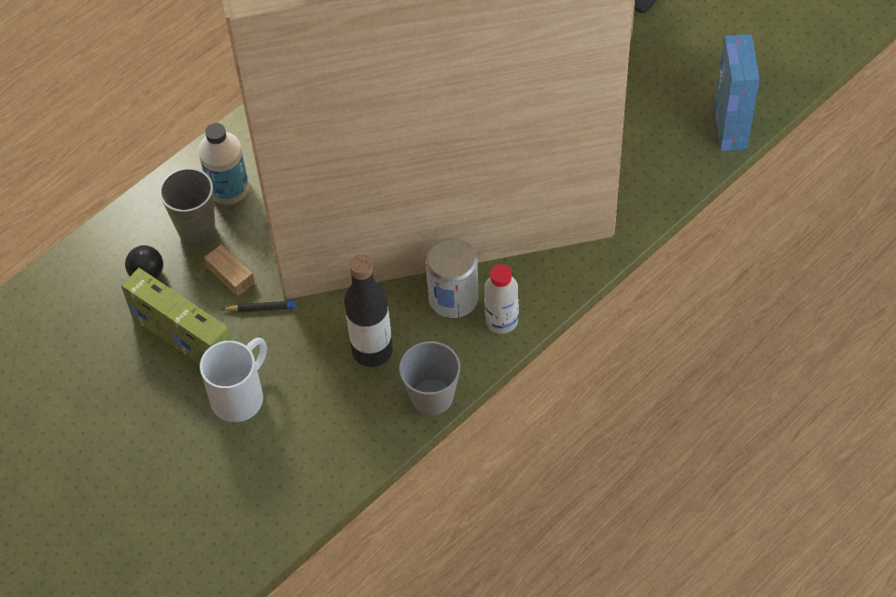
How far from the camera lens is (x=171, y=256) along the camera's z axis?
9.153 feet

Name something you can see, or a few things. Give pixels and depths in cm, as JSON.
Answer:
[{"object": "mug", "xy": [233, 379], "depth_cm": 266.9}, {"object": "cup", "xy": [189, 205], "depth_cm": 279.8}]

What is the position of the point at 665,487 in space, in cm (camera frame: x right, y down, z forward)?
(41.5, 36.0, 350.5)

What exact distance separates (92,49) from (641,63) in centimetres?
161.5

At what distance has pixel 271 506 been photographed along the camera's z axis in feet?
8.41

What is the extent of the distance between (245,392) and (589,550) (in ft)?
3.53

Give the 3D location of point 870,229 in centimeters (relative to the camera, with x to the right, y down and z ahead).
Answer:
(87.2, -14.4, 379.8)

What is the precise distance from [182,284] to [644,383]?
3.875ft

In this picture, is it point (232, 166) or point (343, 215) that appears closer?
point (343, 215)

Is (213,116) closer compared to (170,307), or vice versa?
(170,307)

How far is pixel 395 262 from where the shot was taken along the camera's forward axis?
8.923 ft

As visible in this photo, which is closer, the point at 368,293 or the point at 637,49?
the point at 368,293

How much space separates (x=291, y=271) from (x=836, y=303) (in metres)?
1.44

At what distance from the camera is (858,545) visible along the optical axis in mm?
3429

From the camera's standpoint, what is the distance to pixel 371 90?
236.9cm

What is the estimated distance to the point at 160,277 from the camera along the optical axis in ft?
9.09

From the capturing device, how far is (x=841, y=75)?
115.38 inches

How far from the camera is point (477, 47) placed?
7.676 feet
